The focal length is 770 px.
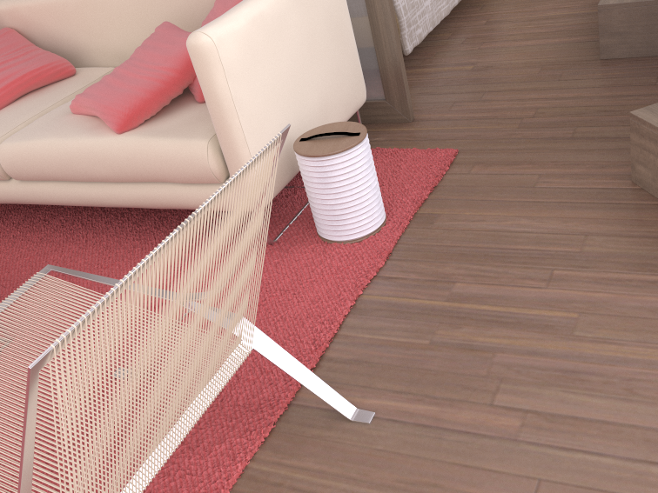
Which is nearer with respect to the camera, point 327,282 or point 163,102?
point 327,282

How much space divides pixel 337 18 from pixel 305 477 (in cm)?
175

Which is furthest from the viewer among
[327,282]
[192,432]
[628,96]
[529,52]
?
[529,52]

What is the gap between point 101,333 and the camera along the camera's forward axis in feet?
3.53

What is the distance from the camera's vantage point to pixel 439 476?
5.30 ft

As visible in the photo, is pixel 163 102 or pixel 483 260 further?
pixel 163 102

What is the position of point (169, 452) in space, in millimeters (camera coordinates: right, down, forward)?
(-320, 414, 1552)

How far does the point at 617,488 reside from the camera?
148 centimetres

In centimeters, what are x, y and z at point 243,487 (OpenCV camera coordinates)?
(-19, 54, 173)

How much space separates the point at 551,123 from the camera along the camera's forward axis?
2.94 metres

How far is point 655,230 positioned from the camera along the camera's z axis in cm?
219

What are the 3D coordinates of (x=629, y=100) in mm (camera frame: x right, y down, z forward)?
(1162, -565, 2955)

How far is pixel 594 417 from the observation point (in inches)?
64.9

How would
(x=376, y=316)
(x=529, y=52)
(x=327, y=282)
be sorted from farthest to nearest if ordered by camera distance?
1. (x=529, y=52)
2. (x=327, y=282)
3. (x=376, y=316)

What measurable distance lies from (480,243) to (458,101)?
1176 millimetres

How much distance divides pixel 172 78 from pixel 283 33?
41 centimetres

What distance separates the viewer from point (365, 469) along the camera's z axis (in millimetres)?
1682

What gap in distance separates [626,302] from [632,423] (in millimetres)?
428

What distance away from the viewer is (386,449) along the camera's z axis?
1.72 meters

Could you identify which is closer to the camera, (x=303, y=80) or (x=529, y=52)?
(x=303, y=80)

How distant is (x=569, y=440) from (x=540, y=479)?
0.40 ft

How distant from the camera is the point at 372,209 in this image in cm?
249

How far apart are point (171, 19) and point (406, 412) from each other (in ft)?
6.85
